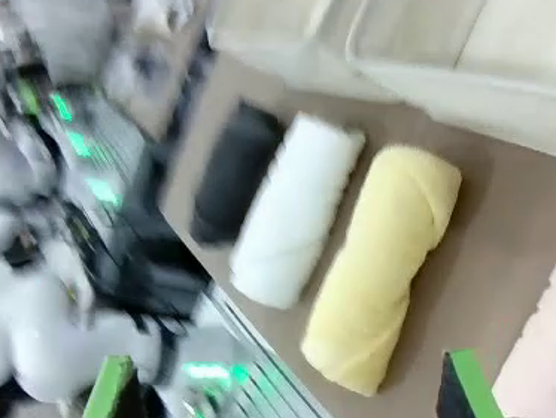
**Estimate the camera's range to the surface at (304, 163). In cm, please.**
Looks like 56.2 cm.

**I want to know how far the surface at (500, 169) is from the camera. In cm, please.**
It's 43.3 cm away.

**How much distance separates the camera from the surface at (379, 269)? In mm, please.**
It's roughly 441 mm from the lens.

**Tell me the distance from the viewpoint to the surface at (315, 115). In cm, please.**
I'd say 69.1 cm.

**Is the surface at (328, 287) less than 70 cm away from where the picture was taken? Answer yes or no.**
Yes.

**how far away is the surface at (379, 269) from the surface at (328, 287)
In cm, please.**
It's about 5.3 cm.

